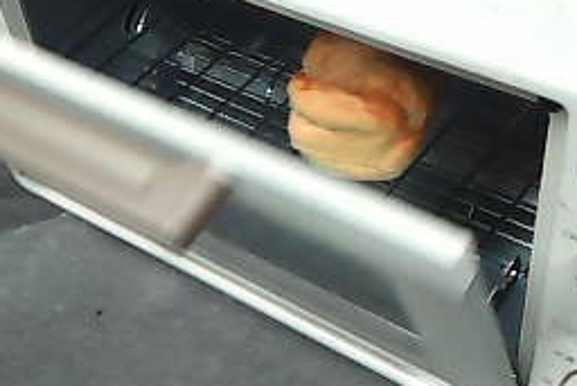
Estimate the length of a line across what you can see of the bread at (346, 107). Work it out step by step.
Real size ≈ 5.6 cm
Endpoints: (289, 88), (424, 133)
Size in pixels = sqrt((424 - 289)^2 + (133 - 88)^2) = 142 px
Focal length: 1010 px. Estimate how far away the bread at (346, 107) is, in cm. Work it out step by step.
Distance = focal length * real size / size in pixels = 1010 * 5.6 / 142 = 39.8 cm
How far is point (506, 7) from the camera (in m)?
0.300
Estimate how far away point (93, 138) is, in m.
0.379
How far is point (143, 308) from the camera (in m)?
0.517
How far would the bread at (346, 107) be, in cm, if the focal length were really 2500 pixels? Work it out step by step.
Distance = focal length * real size / size in pixels = 2500 * 5.6 / 142 = 98.6 cm
